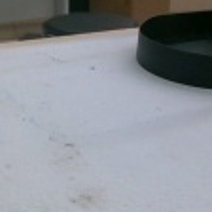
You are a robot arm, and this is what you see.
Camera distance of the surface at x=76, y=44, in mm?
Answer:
Around 455 mm.
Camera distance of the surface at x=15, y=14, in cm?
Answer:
199.3 cm from the camera.
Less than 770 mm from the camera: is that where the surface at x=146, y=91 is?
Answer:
yep
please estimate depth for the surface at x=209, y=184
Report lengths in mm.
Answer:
About 227 mm.
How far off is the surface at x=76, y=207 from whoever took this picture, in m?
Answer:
I'd estimate 0.209 m.
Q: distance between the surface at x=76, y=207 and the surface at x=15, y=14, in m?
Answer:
Somewhere around 1.898 m.
